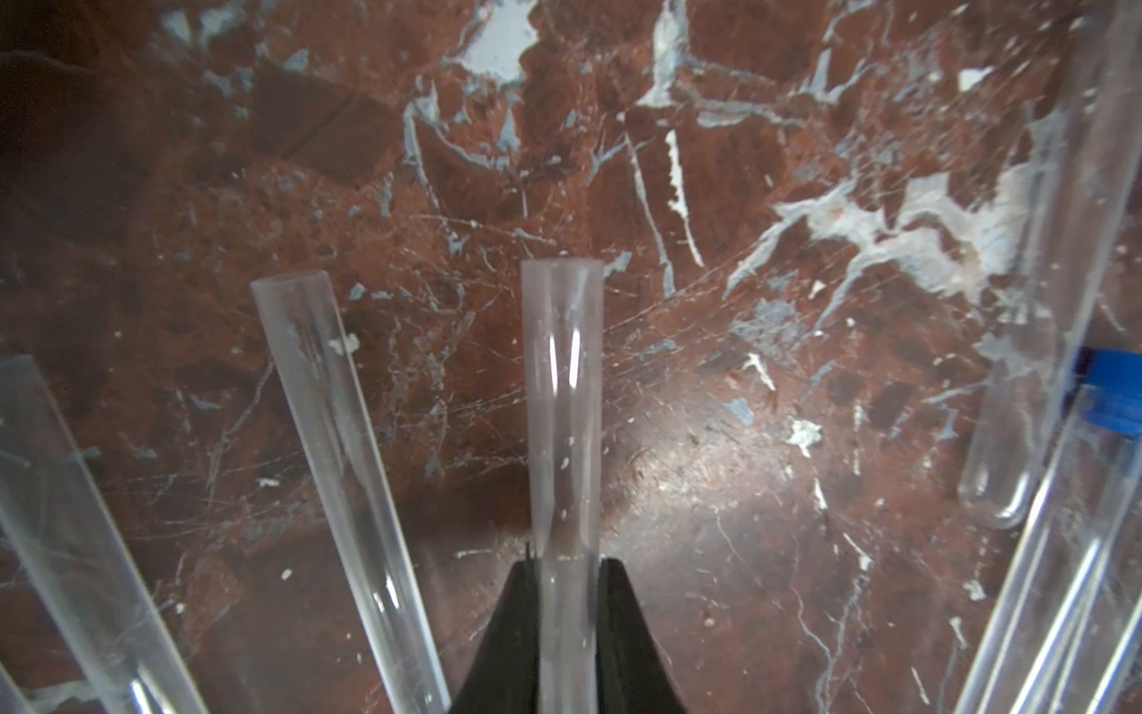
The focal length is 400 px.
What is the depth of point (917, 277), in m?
0.109
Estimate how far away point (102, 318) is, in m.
0.097
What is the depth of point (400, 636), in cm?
11.7
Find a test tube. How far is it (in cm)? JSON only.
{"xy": [311, 348], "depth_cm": 10.1}
